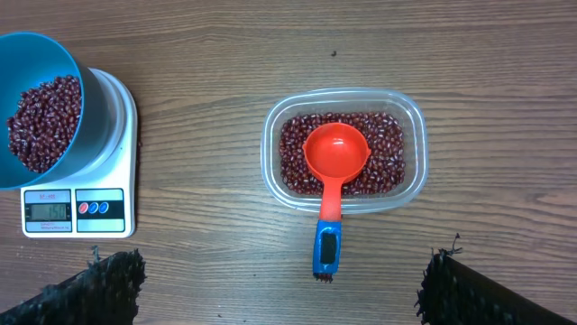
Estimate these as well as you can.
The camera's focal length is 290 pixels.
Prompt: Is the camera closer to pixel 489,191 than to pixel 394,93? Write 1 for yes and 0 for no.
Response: 0

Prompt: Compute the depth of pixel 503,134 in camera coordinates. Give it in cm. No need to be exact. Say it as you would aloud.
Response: Thirty-four centimetres

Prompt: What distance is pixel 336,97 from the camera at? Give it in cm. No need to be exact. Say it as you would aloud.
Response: Twenty-nine centimetres

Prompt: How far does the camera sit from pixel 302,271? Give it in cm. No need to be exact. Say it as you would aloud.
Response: Thirty-five centimetres

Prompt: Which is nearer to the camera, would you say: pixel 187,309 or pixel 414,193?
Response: Pixel 414,193

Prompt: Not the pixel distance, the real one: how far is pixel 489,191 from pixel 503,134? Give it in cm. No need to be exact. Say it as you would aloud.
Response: Seven centimetres

